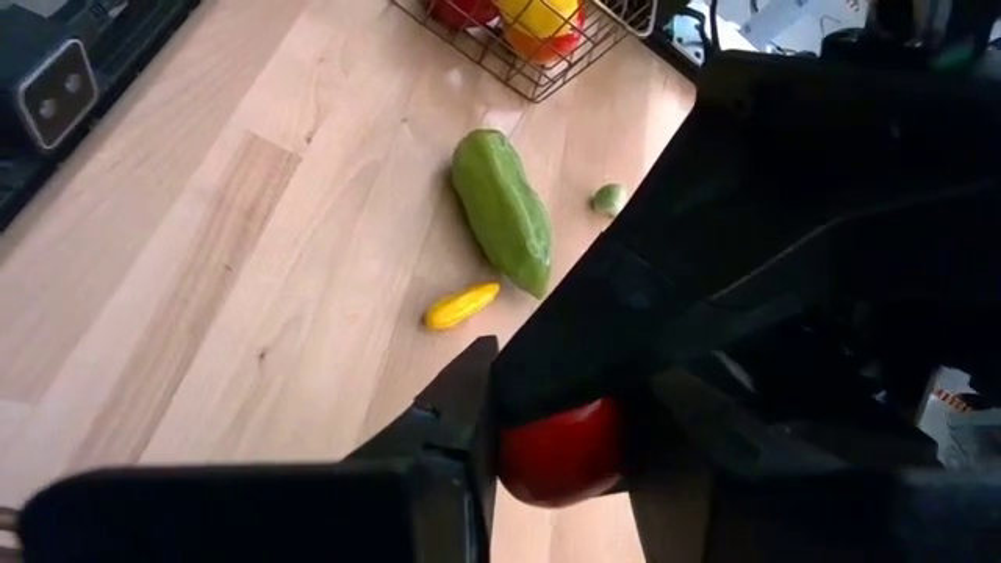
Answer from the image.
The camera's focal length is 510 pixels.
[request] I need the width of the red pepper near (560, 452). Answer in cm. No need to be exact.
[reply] ~2 centimetres
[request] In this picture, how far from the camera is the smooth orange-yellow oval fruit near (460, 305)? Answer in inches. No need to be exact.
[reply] ~13 inches
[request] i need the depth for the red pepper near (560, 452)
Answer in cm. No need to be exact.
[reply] ~9 centimetres
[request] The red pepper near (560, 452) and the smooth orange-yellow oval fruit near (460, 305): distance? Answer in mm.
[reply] ~256 millimetres
